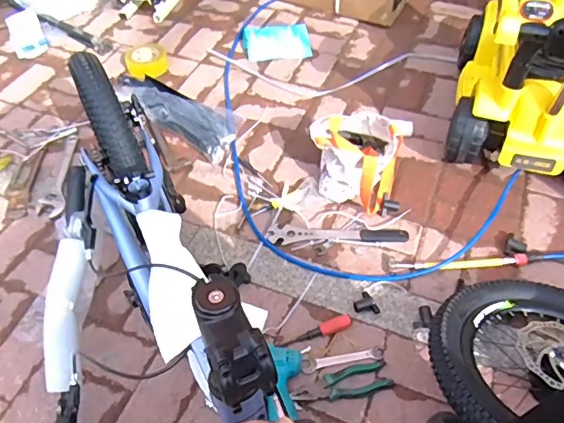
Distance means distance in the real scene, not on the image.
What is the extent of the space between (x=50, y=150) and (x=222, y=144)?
1.565ft

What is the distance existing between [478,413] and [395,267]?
1.259ft

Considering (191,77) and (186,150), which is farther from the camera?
(191,77)

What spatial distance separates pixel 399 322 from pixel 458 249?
0.790ft

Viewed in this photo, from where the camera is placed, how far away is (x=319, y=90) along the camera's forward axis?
1.51 meters

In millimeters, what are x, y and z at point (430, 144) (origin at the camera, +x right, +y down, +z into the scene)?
(399, -179, 1344)

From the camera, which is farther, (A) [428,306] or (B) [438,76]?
(B) [438,76]

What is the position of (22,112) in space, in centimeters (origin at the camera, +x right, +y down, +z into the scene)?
(-77.6, -29.7, 146.1)

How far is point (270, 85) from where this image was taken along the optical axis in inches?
60.28

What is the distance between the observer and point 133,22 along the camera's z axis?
71.16 inches

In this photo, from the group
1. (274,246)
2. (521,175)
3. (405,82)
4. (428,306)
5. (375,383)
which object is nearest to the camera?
(375,383)

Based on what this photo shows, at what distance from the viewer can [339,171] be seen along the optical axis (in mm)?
1179

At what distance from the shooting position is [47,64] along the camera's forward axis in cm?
160.7

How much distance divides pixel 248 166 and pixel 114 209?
510mm

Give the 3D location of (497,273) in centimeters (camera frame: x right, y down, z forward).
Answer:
(46.0, 13.3, 107.0)

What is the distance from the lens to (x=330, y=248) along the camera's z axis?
1.12 metres

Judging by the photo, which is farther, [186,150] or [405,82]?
[405,82]

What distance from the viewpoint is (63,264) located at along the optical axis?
0.83 metres

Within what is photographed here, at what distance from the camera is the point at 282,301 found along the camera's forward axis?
1.02 meters

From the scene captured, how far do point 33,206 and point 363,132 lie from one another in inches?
32.96

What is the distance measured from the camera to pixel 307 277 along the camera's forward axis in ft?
3.51

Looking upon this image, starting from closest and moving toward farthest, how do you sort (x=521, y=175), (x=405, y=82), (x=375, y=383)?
(x=375, y=383)
(x=521, y=175)
(x=405, y=82)

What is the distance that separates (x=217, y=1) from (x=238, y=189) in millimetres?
982
